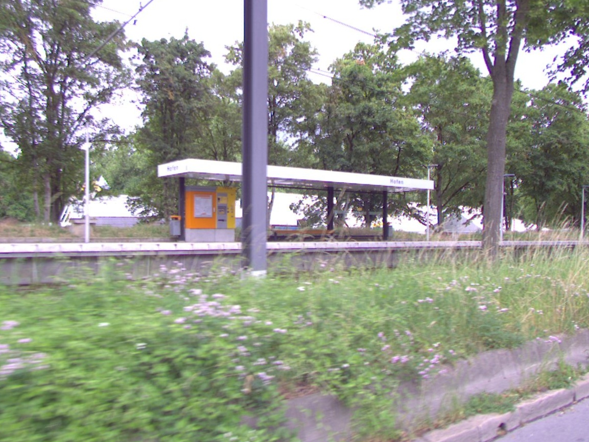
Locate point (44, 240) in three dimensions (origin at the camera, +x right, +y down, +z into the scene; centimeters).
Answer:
(-828, 61, 1623)

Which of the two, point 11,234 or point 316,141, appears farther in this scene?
point 316,141

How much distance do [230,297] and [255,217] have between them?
2.28m

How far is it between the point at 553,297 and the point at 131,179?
74.2 m

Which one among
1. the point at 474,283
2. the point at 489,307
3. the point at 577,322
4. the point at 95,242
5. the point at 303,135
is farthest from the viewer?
the point at 303,135

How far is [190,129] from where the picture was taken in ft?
81.1

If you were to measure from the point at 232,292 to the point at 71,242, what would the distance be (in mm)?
11260

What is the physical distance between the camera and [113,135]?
23.5 meters

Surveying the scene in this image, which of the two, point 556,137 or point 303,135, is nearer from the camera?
point 303,135

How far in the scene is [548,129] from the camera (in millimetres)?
37937

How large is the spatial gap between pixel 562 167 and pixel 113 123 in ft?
106

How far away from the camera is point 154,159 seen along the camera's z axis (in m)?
25.3

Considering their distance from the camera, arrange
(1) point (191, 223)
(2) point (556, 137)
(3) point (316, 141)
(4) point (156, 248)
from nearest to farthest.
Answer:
(4) point (156, 248) < (1) point (191, 223) < (3) point (316, 141) < (2) point (556, 137)

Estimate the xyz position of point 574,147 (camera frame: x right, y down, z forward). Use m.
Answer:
(20.70, -5.19, 39.35)

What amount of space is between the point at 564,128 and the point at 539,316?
38303 millimetres

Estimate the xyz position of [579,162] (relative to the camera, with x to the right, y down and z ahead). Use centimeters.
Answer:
(2134, -421, 4000)

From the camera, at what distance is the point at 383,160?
31586 millimetres

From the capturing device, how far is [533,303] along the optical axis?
20.2 ft

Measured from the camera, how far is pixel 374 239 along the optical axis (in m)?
23.2

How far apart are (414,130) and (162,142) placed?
14.7m

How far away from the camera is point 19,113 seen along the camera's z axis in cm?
1805

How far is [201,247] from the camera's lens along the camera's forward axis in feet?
54.8

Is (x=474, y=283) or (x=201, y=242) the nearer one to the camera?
(x=474, y=283)
